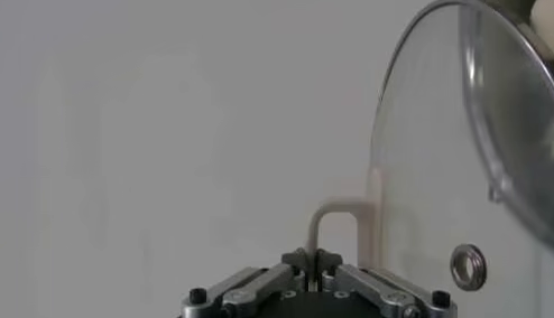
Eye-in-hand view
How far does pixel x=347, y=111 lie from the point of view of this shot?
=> That's 559 mm.
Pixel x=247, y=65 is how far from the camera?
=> Its depth is about 566 mm.
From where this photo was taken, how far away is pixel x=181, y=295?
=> Roughly 576 mm.
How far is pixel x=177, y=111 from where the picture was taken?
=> Around 573 mm.
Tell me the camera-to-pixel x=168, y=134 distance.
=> Around 574 mm.
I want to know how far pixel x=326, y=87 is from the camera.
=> Pixel x=326, y=87 sits about 561 mm away.
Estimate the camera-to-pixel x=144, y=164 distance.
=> That's 577 mm.
